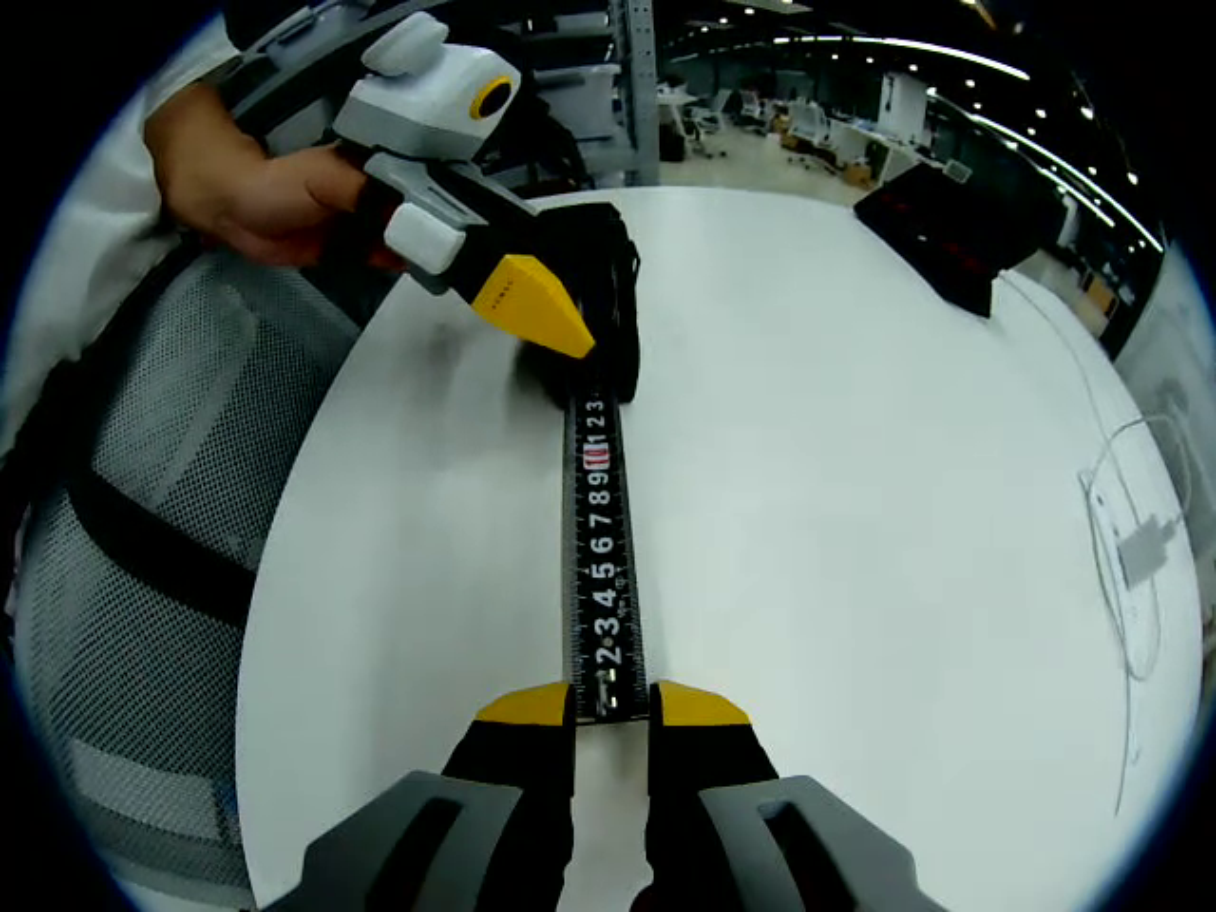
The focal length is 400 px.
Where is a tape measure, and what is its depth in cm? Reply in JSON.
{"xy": [605, 665], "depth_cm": 11.1}
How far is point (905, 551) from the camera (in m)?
0.145
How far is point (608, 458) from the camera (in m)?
0.150
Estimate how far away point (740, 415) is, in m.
0.186
